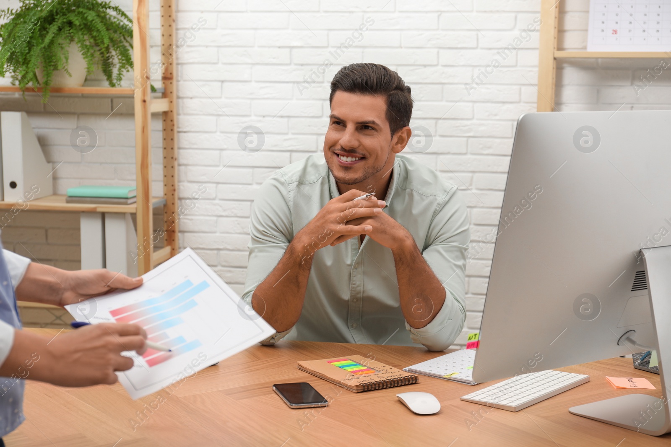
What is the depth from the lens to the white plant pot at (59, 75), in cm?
233.6
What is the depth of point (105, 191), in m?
2.381
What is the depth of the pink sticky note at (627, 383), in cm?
114.6
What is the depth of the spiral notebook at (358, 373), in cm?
113.1
